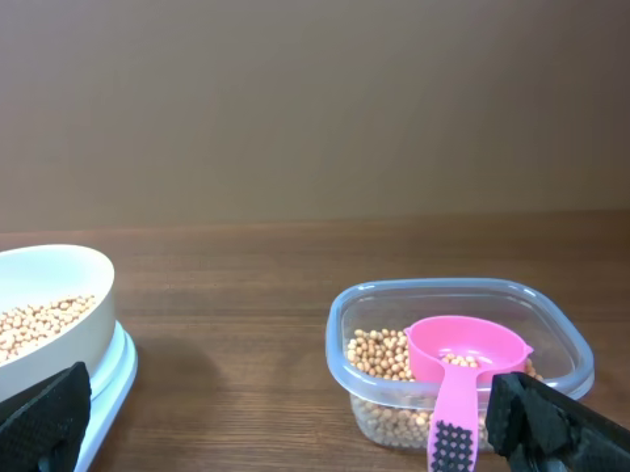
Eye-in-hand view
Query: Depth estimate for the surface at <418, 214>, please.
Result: Its depth is about 62.9 cm.
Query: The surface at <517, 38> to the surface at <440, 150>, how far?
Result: Straight line: 15.7 cm.
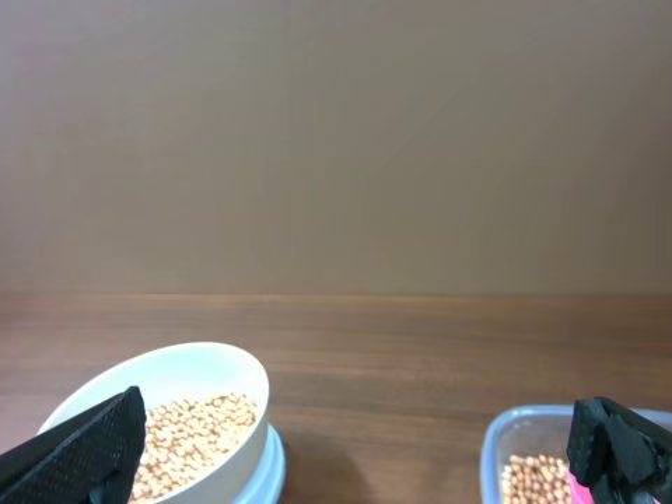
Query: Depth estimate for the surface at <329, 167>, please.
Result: Its depth is about 59.4 cm.
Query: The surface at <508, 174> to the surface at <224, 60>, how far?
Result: Straight line: 37.6 cm.
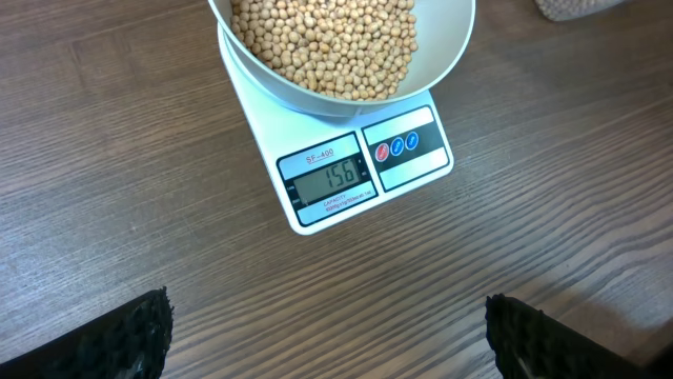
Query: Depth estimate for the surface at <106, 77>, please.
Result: Its depth is about 25.4 cm.
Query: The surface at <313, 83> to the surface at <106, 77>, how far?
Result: Straight line: 16.1 cm.
